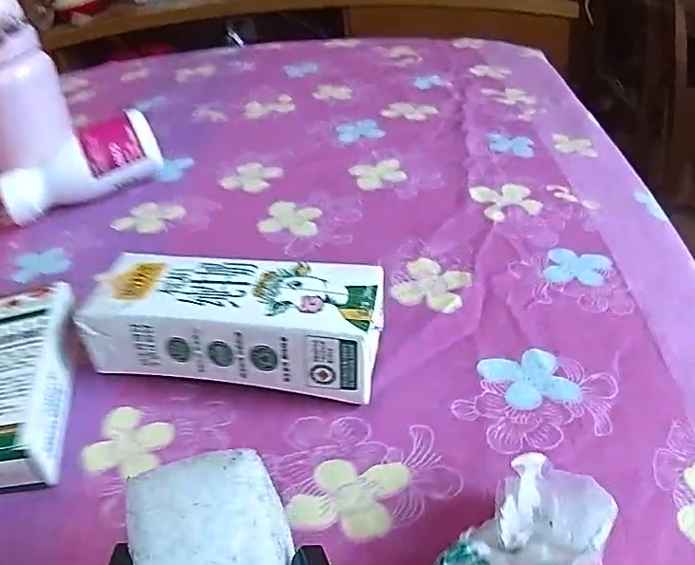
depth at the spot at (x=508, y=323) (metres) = 0.263
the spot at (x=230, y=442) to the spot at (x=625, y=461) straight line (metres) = 0.154
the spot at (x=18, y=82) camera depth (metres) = 0.335
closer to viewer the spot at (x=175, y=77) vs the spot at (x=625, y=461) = spot at (x=625, y=461)
